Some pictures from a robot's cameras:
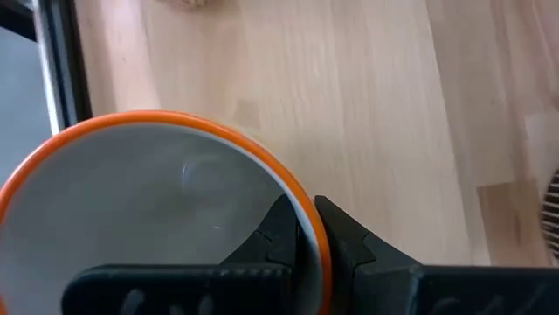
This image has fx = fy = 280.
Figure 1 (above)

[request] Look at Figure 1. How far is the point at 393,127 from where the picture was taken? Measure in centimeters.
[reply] 18.9
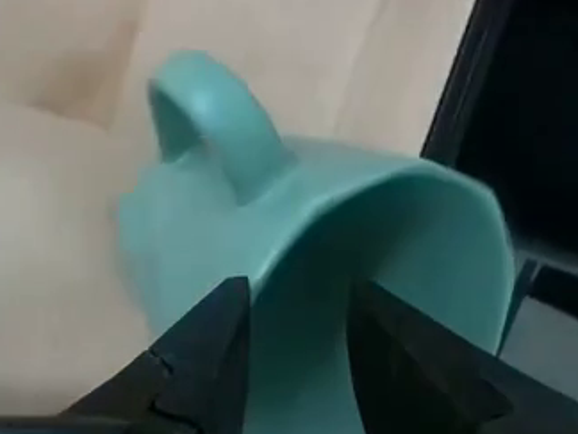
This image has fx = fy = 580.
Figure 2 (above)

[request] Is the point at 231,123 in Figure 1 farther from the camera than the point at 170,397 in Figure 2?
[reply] Yes
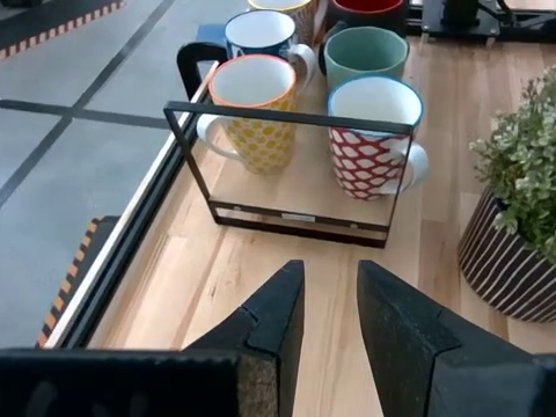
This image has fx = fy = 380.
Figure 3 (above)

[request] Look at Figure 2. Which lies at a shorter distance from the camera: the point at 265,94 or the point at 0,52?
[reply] point at 0,52
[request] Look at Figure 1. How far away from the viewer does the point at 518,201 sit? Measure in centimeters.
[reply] 22.1
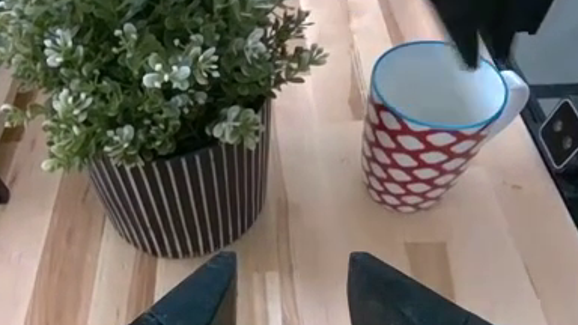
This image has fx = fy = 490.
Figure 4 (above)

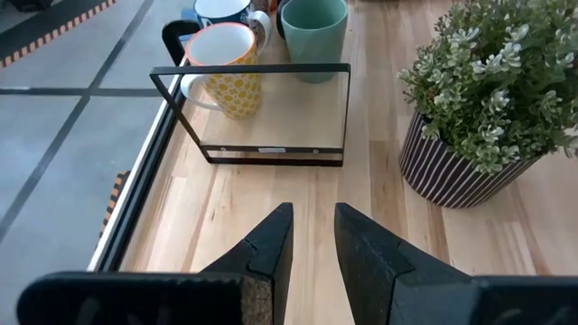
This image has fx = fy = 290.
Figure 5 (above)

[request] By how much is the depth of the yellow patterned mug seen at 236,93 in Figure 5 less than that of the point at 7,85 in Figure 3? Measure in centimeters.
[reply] 194.5
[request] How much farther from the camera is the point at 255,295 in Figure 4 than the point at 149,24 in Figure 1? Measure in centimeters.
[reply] 12.6
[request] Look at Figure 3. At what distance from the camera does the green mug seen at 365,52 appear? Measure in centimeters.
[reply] 44.0
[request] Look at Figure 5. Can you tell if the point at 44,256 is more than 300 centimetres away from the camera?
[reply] No
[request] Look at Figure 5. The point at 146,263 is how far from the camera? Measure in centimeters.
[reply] 37.7
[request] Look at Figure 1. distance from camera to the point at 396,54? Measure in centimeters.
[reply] 18.9
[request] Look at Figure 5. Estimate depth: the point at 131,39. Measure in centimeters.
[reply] 224.6
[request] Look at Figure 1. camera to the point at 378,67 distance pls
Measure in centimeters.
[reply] 19.0
